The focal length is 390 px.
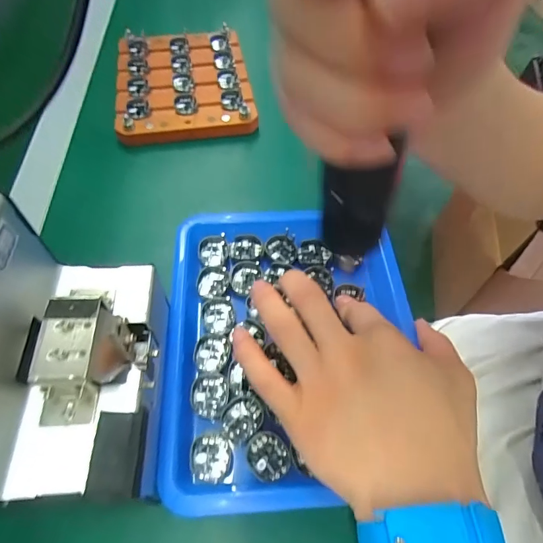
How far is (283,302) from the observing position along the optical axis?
240mm

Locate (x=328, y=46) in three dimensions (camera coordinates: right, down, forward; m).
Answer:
(0.018, -0.069, 0.121)

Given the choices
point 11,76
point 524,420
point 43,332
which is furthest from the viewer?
point 11,76

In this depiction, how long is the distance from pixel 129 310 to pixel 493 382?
305 millimetres

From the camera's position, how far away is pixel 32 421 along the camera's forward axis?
18.5 centimetres

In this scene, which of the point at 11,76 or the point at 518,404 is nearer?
the point at 518,404

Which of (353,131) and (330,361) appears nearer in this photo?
(353,131)

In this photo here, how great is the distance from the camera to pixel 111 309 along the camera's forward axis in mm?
219

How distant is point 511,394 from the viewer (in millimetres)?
323

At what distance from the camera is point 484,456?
0.31 m

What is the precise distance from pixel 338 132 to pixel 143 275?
0.15 meters

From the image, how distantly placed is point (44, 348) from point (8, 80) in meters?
0.99

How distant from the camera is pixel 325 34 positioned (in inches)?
4.68

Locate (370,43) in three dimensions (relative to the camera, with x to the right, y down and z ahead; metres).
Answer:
(0.029, -0.066, 0.114)

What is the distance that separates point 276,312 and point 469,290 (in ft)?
2.58

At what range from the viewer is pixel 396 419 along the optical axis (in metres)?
0.19

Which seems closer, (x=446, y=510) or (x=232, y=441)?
(x=446, y=510)

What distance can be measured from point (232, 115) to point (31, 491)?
0.36 metres

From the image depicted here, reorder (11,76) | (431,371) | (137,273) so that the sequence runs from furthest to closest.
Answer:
1. (11,76)
2. (137,273)
3. (431,371)

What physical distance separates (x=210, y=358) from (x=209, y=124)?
9.97 inches

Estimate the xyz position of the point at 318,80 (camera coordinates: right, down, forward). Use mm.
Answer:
(16, -64, 131)

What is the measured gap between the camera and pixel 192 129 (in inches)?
16.17

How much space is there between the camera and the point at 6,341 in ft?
0.67
